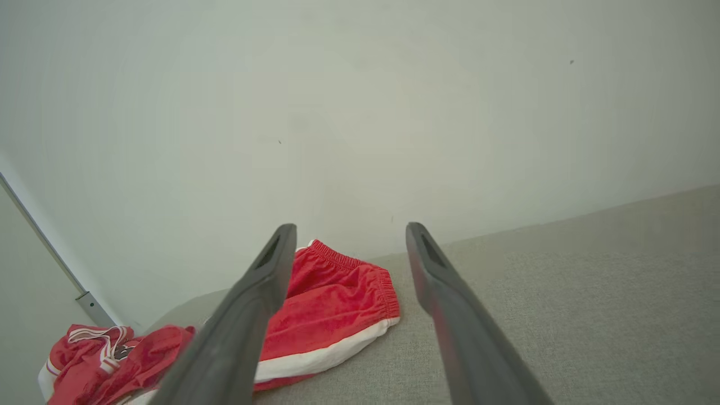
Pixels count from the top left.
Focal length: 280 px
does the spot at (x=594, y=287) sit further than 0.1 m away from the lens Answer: yep
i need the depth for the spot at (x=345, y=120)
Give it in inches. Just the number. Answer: 21.8
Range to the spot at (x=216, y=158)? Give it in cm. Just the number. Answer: 64.4
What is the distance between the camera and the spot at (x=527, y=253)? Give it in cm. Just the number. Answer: 33.2
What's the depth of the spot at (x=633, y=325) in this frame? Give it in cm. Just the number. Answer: 20.6
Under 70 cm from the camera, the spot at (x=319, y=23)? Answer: yep
